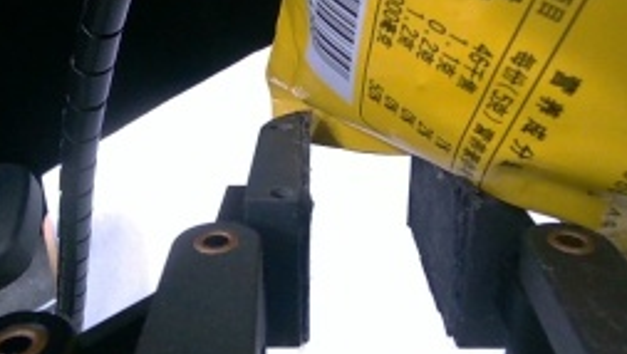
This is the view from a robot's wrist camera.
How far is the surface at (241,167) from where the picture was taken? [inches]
About 13.0 in

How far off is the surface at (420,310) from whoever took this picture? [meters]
About 0.234 m

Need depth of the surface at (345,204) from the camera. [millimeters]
About 285 mm

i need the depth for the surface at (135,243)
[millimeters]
About 317 mm

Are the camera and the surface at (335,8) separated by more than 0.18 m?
No

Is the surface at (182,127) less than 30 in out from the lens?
Yes

